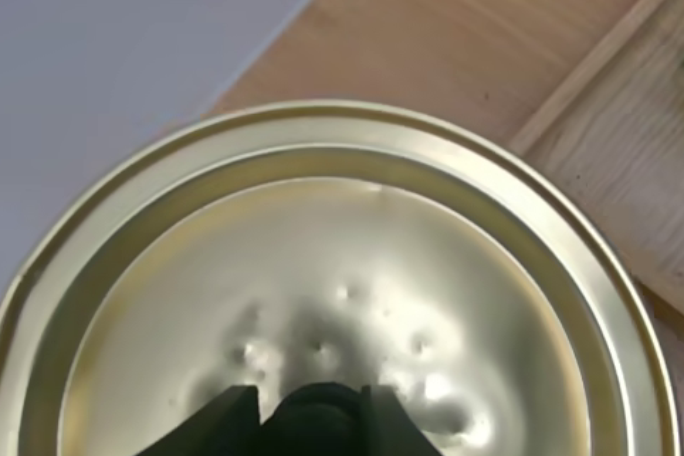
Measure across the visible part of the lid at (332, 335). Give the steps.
Physical size ≈ 18.4 cm
Edges: (8, 296), (665, 376)
Apparent size = sqrt((665 - 8)^2 + (376 - 296)^2) = 662 px
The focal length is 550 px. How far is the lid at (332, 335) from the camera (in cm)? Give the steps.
Depth = focal length * physical size / apparent size = 550 * 18.4 / 662 = 15.3 cm
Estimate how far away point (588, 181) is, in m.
0.247
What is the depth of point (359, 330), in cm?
15.5
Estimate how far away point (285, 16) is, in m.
0.307
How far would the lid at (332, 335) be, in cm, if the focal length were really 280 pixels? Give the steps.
Depth = focal length * physical size / apparent size = 280 * 18.4 / 662 = 7.8 cm
